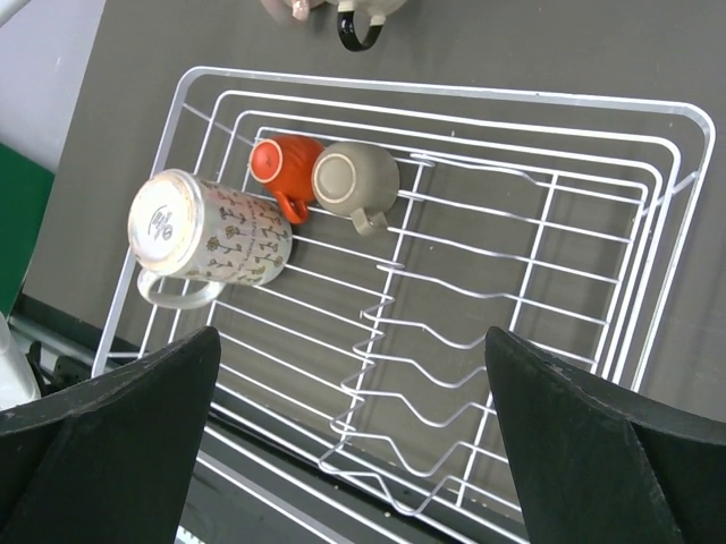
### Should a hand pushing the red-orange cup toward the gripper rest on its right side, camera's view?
no

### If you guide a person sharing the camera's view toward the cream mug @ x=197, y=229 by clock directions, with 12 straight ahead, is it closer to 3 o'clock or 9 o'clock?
9 o'clock

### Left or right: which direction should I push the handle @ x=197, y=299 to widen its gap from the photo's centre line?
left

